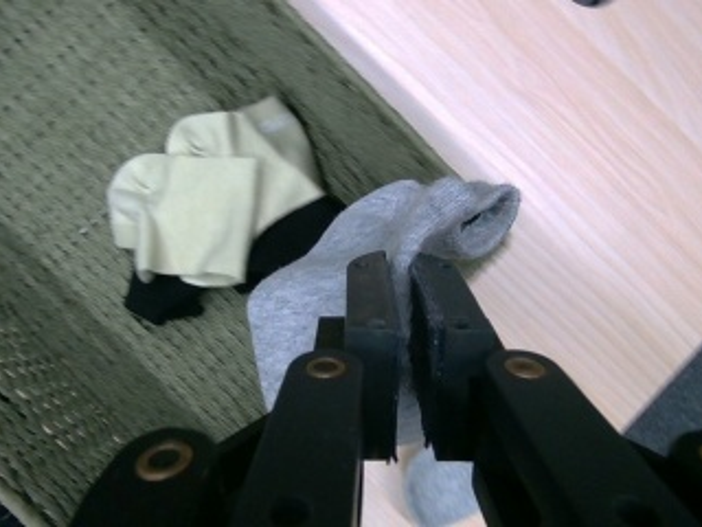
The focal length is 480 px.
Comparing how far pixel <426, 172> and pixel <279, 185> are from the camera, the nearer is pixel <426, 172>.
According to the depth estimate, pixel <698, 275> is 35.0 centimeters from the camera.
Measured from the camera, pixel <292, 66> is 28.5 centimeters away.
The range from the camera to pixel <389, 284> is 9.8 centimeters.
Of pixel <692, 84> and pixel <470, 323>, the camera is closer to pixel <470, 323>.
